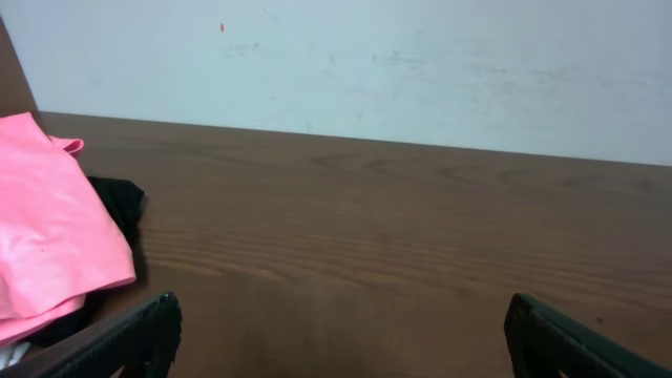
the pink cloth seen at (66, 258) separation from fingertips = 26.1 cm.
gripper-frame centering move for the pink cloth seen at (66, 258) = Left: 20.6 cm, down: 8.7 cm.
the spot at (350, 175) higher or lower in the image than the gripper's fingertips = Higher.
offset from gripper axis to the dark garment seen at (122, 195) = Left: 22.8 cm, down: 9.0 cm.
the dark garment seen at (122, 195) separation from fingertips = 34.7 cm.
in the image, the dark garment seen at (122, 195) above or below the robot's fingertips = Above.
